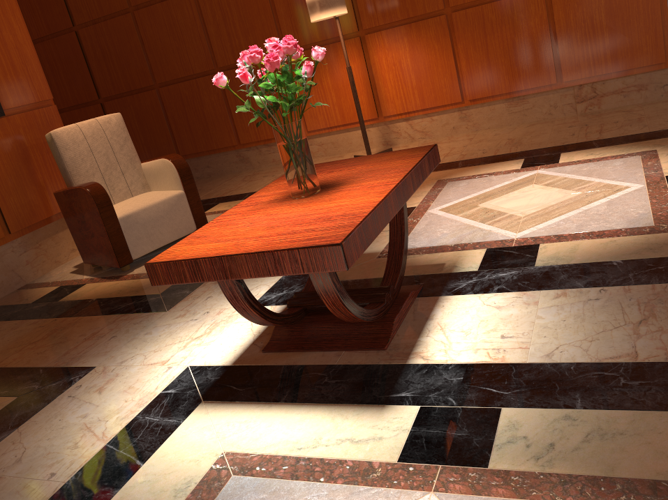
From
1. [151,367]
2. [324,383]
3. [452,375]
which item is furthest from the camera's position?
[151,367]

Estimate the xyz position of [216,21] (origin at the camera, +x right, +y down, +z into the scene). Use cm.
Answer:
(-115, -225, 599)

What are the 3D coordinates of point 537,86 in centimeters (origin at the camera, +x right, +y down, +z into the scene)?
(171, -137, 512)

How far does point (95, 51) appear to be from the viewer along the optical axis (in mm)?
6673

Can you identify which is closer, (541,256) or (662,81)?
(541,256)

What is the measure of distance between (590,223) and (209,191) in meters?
3.96

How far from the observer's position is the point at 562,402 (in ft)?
5.57

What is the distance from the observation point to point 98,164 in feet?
14.0

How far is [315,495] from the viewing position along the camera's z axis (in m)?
1.60

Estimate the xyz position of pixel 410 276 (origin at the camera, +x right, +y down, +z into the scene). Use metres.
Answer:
(0.34, 0.12, 2.78)

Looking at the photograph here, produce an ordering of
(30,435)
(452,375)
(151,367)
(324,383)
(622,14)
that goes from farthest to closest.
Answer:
(622,14) → (151,367) → (30,435) → (324,383) → (452,375)

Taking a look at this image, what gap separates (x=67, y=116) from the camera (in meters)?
7.18

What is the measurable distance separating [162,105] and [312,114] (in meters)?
1.77

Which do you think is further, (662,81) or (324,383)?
(662,81)

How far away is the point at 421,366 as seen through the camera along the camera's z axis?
2049 mm

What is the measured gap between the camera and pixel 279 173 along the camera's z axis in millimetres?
5924

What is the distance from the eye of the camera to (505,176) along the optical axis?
3.90 m

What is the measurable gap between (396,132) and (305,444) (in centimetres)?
438

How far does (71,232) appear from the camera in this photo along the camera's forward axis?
423cm

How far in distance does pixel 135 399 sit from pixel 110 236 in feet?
5.98

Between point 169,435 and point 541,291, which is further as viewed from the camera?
point 541,291

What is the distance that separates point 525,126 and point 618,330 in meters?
3.55

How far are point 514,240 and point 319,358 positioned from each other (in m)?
1.16
